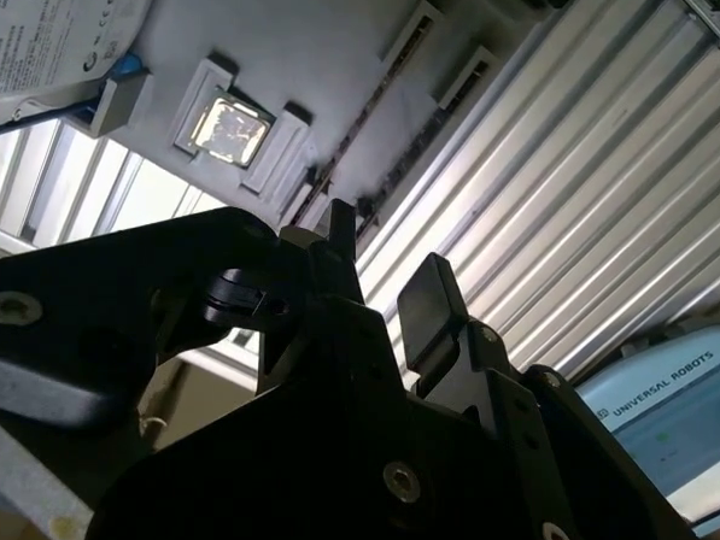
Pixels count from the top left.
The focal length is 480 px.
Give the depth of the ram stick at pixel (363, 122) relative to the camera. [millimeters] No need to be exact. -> 271 millimeters
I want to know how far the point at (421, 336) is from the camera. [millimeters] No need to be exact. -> 132 millimeters
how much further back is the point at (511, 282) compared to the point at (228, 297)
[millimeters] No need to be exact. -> 240 millimeters
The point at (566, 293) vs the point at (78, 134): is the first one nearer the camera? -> No
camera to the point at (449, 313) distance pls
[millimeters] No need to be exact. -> 123 millimeters
